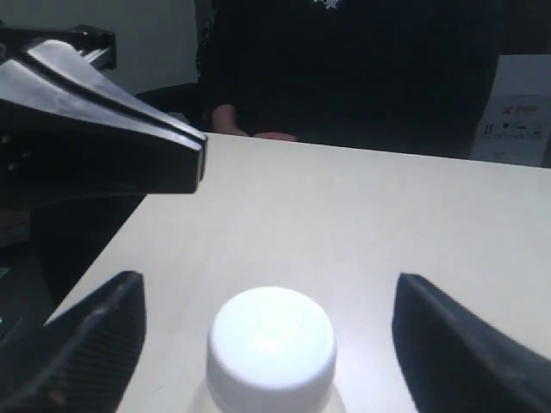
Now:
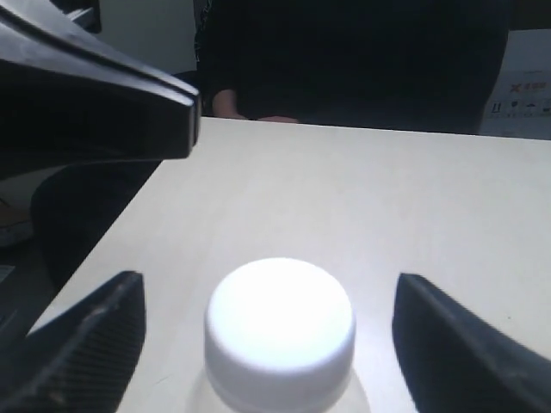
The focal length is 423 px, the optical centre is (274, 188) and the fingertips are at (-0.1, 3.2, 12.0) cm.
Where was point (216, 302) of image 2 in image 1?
[219, 327]
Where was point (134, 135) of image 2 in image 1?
[148, 174]
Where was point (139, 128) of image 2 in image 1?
[153, 168]
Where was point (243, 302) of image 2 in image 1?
[242, 327]
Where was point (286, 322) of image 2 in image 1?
[278, 345]
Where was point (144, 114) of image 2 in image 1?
[157, 157]
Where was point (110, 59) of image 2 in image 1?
[131, 108]
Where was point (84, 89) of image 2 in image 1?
[108, 135]
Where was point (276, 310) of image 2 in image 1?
[270, 334]
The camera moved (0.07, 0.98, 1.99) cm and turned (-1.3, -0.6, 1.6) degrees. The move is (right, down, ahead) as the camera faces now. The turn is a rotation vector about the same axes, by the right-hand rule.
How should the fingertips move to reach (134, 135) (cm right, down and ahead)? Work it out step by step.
In image 1: (148, 174)
Lens distortion: small
Without the rotation = (148, 174) rotated by (1.3, 0.6, -1.6) degrees = (152, 168)
Disparity in y = 168 - 135 = 33 px
Pixels from centre = 168 - 188 = -20 px
Depth = (focal length * move down - pixels from centre * move ahead) / disparity = (423 * 0.98 - (-20) * 1.99) / 33 = (414.54 - (-39.8)) / 33 = 454.34 / 33 = 13.8 cm
Right of the camera = (x - centre x) * depth / focal length = (134 - 274) * 13.8 / 423 = -4.6 cm
Down from the camera = (y - centre y) * depth / focal length = (135 - 188) * 13.8 / 423 = -1.7 cm
From the fingertips = (right, down, depth) - fingertips = (-4.6, -1.7, 13.8) - (-0.1, 3.2, 12.0) = (-4.5, -4.9, 1.8) cm
Between the fingers? no
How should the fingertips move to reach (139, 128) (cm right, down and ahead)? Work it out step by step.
In image 1: (153, 168)
Lens distortion: small
Without the rotation = (153, 168) rotated by (1.3, 0.6, -1.6) degrees = (157, 162)
Disparity in y = 162 - 128 = 34 px
Pixels from centre = 162 - 188 = -26 px
Depth = (focal length * move down - pixels from centre * move ahead) / disparity = (423 * 0.98 - (-26) * 1.99) / 34 = (414.54 - (-51.74)) / 34 = 466.28 / 34 = 13.7 cm
Right of the camera = (x - centre x) * depth / focal length = (139 - 274) * 13.7 / 423 = -4.4 cm
Down from the camera = (y - centre y) * depth / focal length = (128 - 188) * 13.7 / 423 = -1.9 cm
From the fingertips = (right, down, depth) - fingertips = (-4.4, -1.9, 13.7) - (-0.1, 3.2, 12.0) = (-4.3, -5.1, 1.7) cm
Between the fingers? no
